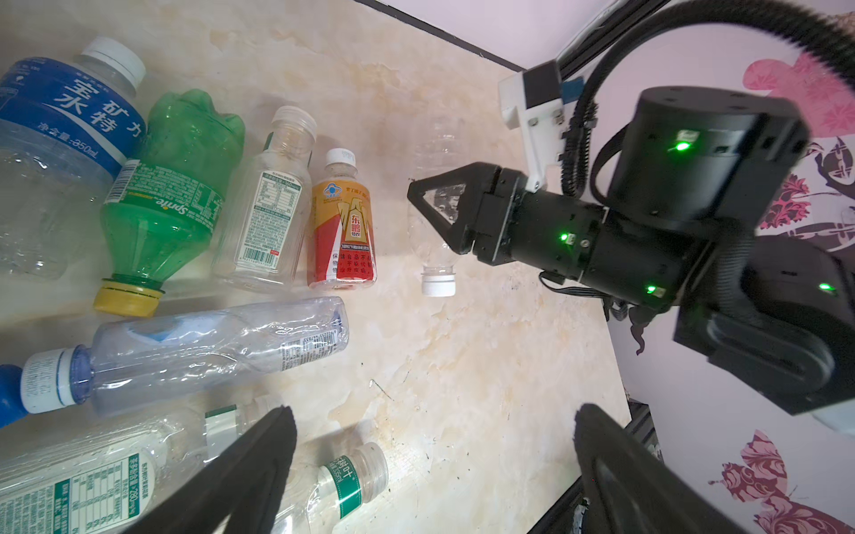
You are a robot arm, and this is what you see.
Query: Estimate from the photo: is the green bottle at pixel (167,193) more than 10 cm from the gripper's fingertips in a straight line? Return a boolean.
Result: True
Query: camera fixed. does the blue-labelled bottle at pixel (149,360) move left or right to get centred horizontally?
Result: Right.
